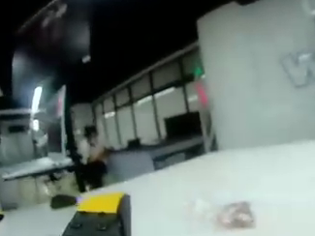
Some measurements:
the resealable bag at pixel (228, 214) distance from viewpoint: 1 foot
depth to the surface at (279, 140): 8 feet
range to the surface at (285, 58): 8 feet
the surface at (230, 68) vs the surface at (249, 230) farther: the surface at (230, 68)
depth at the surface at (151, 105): 16 feet
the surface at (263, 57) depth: 9 feet
